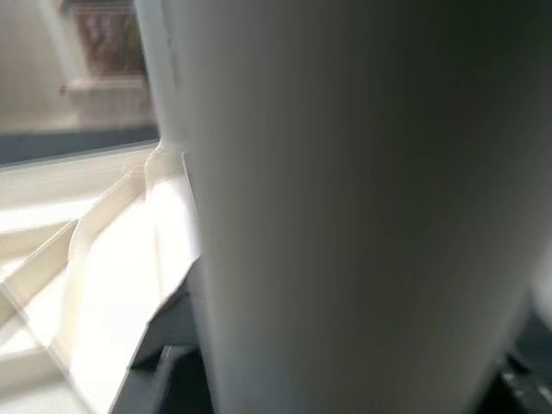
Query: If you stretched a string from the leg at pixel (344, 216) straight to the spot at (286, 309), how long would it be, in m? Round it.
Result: 0.02 metres
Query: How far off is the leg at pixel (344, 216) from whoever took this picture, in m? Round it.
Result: 0.05 metres
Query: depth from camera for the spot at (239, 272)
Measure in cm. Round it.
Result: 6 centimetres
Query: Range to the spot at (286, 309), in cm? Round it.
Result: 6 centimetres
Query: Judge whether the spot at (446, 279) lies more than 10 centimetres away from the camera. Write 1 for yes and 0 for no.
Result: 0
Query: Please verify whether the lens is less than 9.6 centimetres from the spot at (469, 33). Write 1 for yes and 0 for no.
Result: 1
